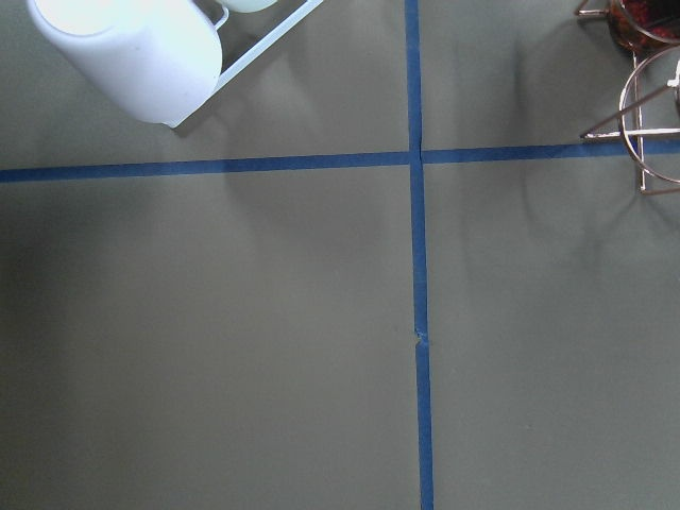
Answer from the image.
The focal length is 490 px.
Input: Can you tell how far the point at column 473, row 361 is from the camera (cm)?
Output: 36.7
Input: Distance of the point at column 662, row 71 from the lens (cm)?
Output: 35.5
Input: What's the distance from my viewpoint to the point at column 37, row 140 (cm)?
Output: 38.0
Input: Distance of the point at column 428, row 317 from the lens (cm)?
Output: 36.8
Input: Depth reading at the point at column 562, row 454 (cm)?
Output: 36.6
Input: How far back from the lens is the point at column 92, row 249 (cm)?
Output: 38.0
